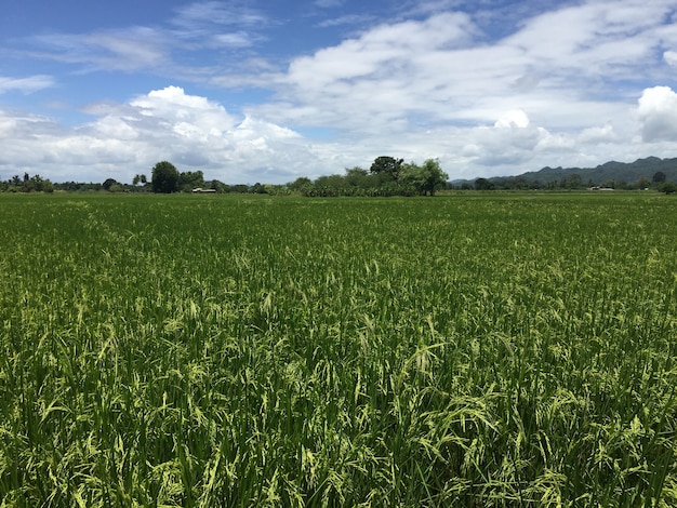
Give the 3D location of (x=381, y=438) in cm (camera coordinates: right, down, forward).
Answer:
(32, 137, 298)

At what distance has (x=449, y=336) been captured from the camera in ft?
15.2

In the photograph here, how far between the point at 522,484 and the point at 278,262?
7831 millimetres

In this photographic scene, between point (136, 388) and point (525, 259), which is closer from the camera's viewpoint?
point (136, 388)

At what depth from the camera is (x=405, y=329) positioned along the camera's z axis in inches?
186

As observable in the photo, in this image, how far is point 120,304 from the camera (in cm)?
620

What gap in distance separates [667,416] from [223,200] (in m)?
64.1

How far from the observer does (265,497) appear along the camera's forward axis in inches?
95.3

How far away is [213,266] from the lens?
9.31m

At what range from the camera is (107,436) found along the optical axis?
274 centimetres

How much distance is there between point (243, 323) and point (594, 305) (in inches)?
207

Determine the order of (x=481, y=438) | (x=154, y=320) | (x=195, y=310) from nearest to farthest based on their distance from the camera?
(x=481, y=438) < (x=195, y=310) < (x=154, y=320)

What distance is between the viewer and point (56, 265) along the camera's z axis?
382 inches

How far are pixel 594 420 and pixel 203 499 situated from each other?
10.3 feet

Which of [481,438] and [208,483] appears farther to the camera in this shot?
[481,438]

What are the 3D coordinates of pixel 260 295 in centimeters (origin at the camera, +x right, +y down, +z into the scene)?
(-127, 67, 648)

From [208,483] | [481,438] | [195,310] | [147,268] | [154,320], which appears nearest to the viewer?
[208,483]

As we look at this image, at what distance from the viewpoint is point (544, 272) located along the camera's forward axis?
8562 mm

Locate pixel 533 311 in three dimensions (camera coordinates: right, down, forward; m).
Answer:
(2.91, 0.86, 5.96)

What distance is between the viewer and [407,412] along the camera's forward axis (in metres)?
2.98

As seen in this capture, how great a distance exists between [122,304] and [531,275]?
7.88 metres

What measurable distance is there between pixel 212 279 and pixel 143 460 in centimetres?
573

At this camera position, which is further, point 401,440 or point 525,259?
point 525,259
